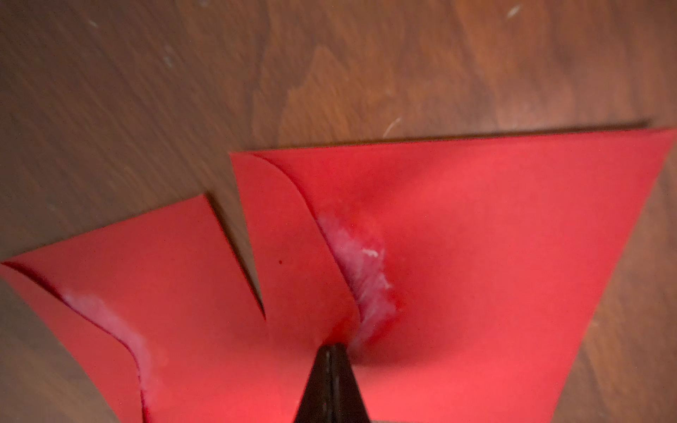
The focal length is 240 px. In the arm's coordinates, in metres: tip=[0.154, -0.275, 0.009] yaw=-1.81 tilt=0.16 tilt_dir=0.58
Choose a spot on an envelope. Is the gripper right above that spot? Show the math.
Envelope: pixel (438, 254)
Where the gripper would land: (334, 348)
Gap right in the picture ≈ 0.034 m
Gap up in the picture ≈ 0.043 m
Picture right, in the arm's axes = (cos(yaw), sin(yaw)) = (cos(-1.81), sin(-1.81)) = (-0.237, -0.972)
Picture up, in the arm's axes = (-sin(yaw), cos(yaw)) = (0.972, -0.237)
Move = gap right × picture right + gap up × picture up = 0.034 × (-0.237, -0.972) + 0.043 × (0.972, -0.237) = (0.034, -0.043) m
Goal = tip + move = (0.154, -0.275) + (0.034, -0.043) = (0.188, -0.318) m
Length of the move = √(0.034² + (-0.043)²) = 0.055 m
Lined up (within 0.02 m)? 0.055 ≥ 0.02, so no
